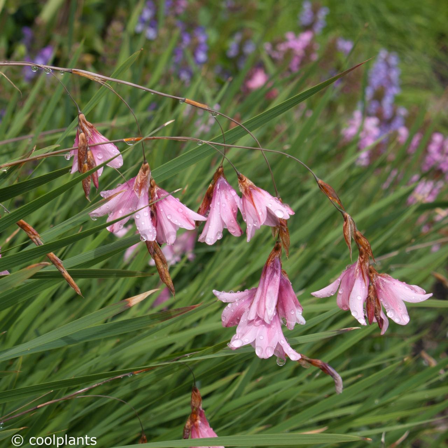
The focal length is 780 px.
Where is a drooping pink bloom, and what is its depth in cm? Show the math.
Position in the image: (263, 312)
Opposite edges: (257, 355), (276, 244)
Apparent size = √((276 - 257)² + (355 - 244)²) = 113 px
Actual size ≈ 4.8 cm
Depth = focal length · actual size / apparent size = 780 · 4.8 / 113 = 33.1 cm
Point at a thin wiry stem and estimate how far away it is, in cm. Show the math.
Position in the image: (131, 111)
Opposite edges: (98, 79), (146, 162)
Apparent size = √((146 - 98)² + (162 - 79)²) = 96 px
Actual size ≈ 4.1 cm
Depth = focal length · actual size / apparent size = 780 · 4.1 / 96 = 33.3 cm
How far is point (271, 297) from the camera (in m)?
0.328
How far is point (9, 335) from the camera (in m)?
0.430
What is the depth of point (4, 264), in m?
0.319
